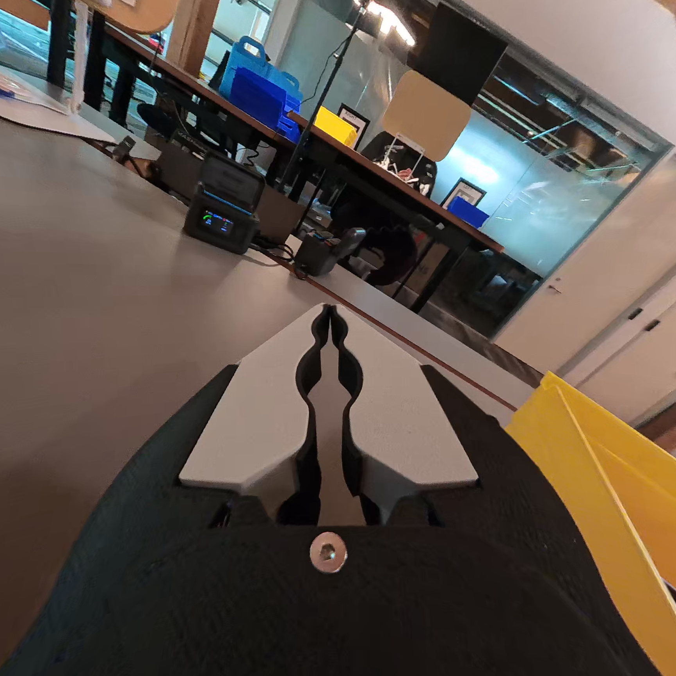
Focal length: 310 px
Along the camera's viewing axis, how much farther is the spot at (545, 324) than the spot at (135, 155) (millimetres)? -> approx. 3310 mm
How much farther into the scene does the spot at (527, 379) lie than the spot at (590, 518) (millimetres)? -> approx. 3337 mm
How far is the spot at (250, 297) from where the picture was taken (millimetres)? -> approx. 324 mm
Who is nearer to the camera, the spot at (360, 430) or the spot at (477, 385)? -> the spot at (360, 430)
